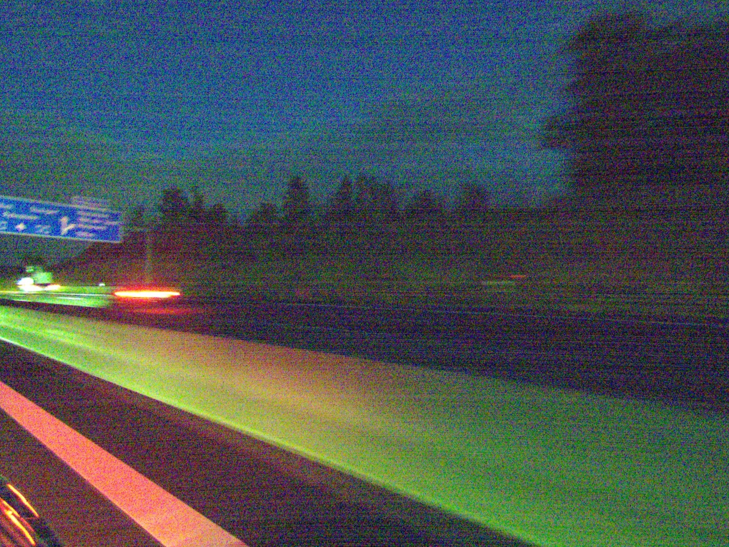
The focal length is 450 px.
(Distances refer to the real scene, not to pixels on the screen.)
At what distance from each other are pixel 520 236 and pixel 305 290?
15.0m

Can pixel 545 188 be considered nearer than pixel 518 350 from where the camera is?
No

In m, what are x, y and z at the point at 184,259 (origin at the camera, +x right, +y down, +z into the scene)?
(-23.97, -1.86, 61.01)

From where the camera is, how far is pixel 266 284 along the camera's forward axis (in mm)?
40717

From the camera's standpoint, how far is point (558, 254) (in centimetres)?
2675

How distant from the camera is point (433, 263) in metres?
31.8

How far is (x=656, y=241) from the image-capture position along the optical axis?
2397cm

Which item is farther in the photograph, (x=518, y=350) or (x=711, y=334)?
(x=711, y=334)

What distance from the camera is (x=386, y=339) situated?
37.7 feet

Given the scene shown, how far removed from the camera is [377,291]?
1075 inches

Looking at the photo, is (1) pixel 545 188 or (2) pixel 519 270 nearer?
(2) pixel 519 270

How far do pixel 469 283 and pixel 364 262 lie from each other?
11154mm

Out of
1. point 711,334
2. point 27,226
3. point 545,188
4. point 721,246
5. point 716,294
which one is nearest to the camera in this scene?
point 711,334

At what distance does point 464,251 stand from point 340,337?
21269mm

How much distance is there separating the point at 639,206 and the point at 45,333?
3022cm

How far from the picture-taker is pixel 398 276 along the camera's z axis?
32.0m

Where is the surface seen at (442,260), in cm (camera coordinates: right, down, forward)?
(546, -90, 3179)

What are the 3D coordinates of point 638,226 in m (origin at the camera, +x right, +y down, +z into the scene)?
(15.72, -2.64, 25.80)

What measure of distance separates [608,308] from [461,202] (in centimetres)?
3115

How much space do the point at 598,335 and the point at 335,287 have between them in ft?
81.2

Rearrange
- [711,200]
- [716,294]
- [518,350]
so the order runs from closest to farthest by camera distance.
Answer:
[518,350]
[716,294]
[711,200]

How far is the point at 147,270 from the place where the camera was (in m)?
54.9

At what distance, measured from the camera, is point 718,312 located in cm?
1807
